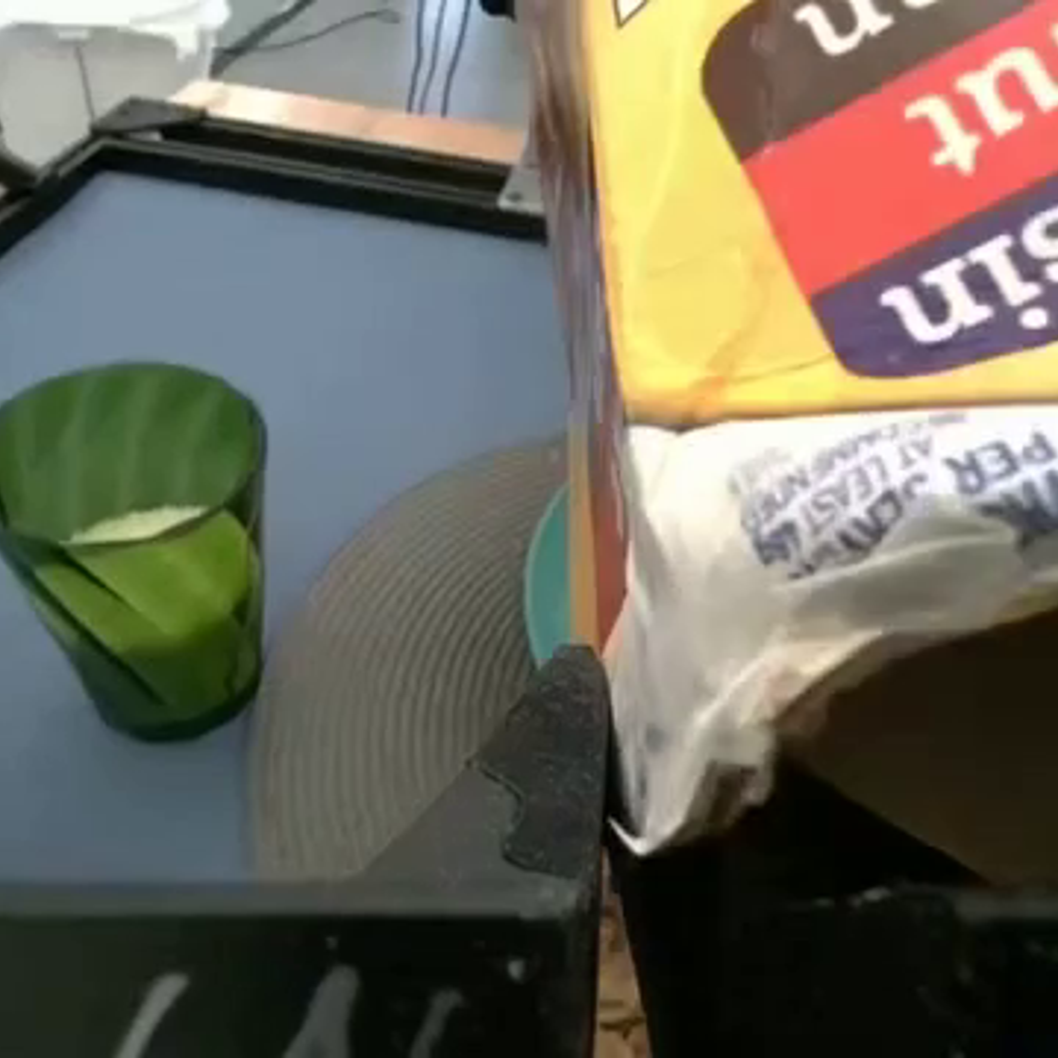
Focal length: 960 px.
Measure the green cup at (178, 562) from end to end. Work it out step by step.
Physical span ≈ 12.9 cm
Edges: (61, 375), (258, 688)
Span in pixels = √((258 − 61)² + (688 − 375)²) = 370 px
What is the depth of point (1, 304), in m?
0.541
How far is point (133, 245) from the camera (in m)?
0.601
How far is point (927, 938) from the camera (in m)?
0.038
